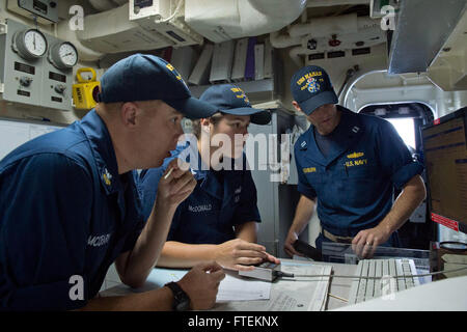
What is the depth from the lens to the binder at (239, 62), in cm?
289.8
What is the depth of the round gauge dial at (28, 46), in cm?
232.6
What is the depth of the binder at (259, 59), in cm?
283.4
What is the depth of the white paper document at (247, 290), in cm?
93.5
